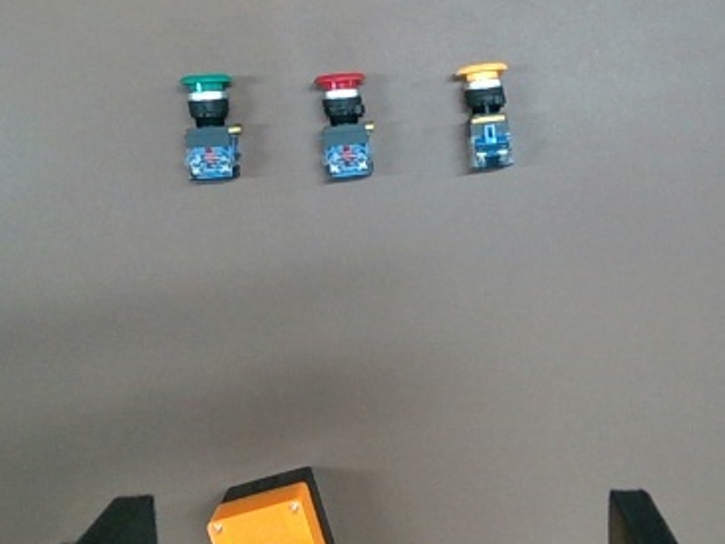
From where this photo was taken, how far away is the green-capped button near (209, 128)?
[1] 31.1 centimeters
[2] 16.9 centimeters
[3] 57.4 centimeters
[3]
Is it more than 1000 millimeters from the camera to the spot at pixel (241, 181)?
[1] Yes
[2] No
[2]
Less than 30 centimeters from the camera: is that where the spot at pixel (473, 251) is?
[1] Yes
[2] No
[2]
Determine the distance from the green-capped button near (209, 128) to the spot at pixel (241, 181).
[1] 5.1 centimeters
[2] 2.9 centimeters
[1]
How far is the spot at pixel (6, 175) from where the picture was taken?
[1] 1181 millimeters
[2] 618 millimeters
[2]
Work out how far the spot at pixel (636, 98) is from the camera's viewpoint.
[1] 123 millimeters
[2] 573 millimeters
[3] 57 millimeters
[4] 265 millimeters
[2]
